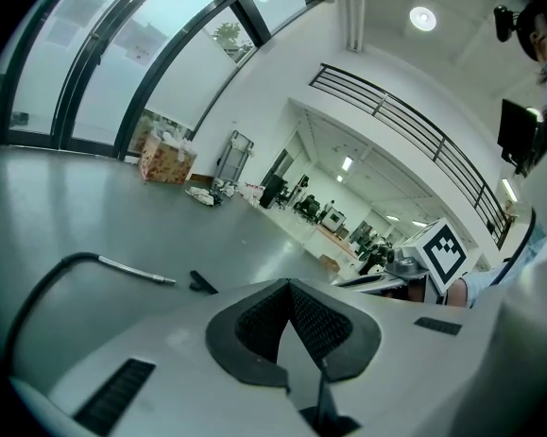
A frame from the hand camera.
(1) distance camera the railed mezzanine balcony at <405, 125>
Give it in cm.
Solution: Somewhere near 177 cm.
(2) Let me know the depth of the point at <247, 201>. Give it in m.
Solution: I'd estimate 3.15 m.
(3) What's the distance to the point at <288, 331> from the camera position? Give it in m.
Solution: Estimated at 0.92 m.
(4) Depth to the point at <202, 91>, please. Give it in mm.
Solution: The camera is 1495 mm from the point at <202, 91>.
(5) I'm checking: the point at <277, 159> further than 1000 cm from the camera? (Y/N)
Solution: N
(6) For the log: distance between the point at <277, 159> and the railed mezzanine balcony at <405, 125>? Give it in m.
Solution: 3.45 m or so.
